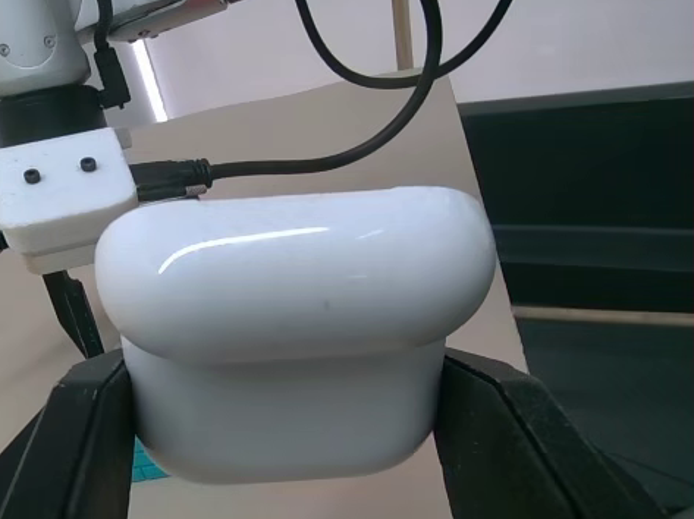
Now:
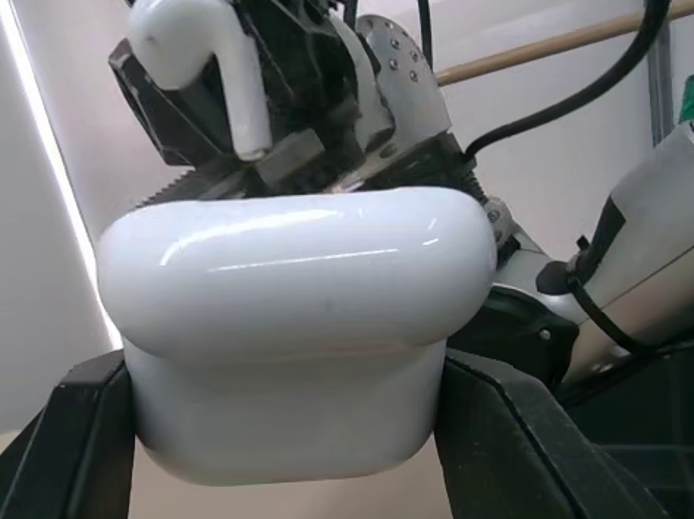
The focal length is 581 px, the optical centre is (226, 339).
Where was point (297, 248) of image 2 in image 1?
moved
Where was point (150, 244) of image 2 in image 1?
moved
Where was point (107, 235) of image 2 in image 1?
moved
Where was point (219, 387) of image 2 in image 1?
moved
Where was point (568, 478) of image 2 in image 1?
on the gripper
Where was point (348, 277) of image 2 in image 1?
moved
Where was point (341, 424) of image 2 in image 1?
moved
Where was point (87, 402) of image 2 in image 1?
on the gripper
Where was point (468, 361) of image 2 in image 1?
on the gripper
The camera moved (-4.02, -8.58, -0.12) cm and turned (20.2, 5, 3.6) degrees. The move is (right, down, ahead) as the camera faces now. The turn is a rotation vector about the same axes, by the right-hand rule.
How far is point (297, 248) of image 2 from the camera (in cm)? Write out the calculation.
Same point in image 1: it moved, so can't triangulate
Depth ≈ 7.0 cm
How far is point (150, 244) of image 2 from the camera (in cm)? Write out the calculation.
Same point in image 1: it moved, so can't triangulate
Depth ≈ 7.2 cm
